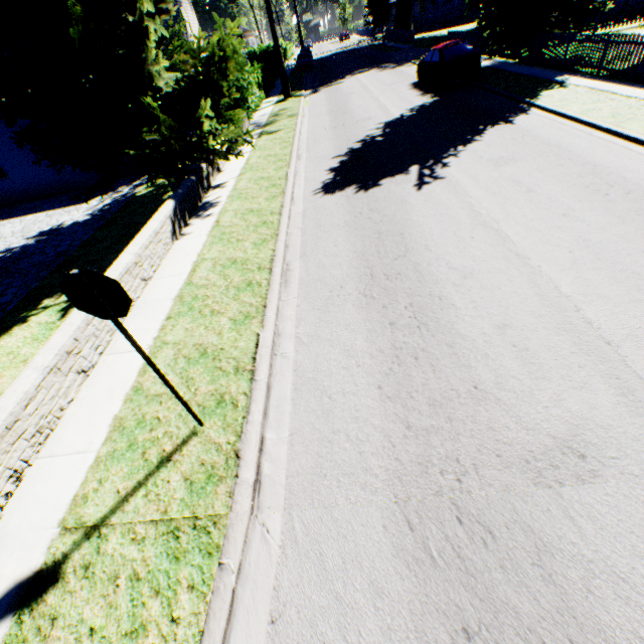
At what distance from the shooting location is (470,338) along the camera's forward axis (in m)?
4.42

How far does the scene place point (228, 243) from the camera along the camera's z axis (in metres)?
7.79

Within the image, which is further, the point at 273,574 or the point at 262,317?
the point at 262,317

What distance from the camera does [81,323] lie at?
5.12 metres

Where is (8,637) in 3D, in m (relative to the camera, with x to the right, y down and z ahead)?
(-2.75, 2.77, 2.82)

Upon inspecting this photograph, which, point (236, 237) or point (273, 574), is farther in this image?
point (236, 237)

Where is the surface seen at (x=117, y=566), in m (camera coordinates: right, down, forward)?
(-1.96, 2.33, 3.08)

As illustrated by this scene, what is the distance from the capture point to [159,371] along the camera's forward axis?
335 centimetres

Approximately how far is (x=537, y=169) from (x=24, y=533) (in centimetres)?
1125

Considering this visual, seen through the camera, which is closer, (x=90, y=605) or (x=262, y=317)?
(x=90, y=605)

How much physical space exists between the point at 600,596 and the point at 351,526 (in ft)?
6.29

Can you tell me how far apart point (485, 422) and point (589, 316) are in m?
2.28

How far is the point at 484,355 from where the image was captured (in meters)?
4.18

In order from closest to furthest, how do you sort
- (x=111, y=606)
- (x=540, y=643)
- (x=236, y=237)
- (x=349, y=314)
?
1. (x=540, y=643)
2. (x=111, y=606)
3. (x=349, y=314)
4. (x=236, y=237)

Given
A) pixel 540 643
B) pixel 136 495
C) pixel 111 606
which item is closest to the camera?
pixel 540 643

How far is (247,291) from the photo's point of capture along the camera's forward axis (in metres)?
6.11

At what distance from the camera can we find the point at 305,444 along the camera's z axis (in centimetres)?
376

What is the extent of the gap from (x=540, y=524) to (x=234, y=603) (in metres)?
2.73

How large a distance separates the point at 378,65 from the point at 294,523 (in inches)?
1424

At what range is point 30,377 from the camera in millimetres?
4285

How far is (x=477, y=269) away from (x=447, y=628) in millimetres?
4746

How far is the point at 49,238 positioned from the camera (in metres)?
10.8

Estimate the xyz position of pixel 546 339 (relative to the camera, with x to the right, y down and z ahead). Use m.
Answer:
(2.92, 0.23, 4.18)
